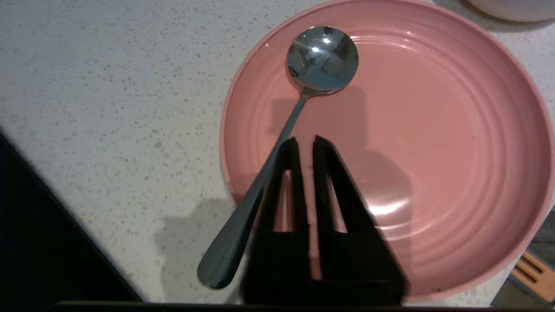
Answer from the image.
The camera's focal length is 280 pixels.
> I'd like the distance from the camera to the point at 490,60. Answer in mm.
178 millimetres
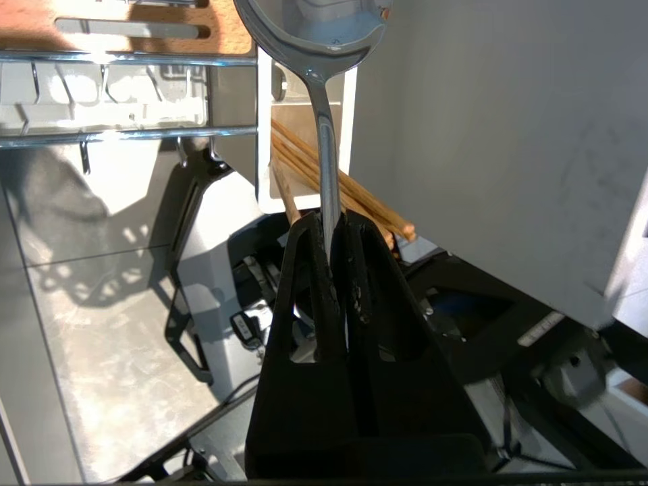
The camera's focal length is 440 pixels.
> I'd like the distance from the camera to the point at 217,229. Answer in mm.
697 millimetres
